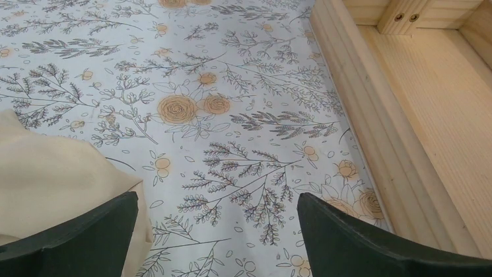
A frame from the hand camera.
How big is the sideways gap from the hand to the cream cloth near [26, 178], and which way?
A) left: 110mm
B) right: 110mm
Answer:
A
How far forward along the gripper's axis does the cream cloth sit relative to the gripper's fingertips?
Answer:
14mm.
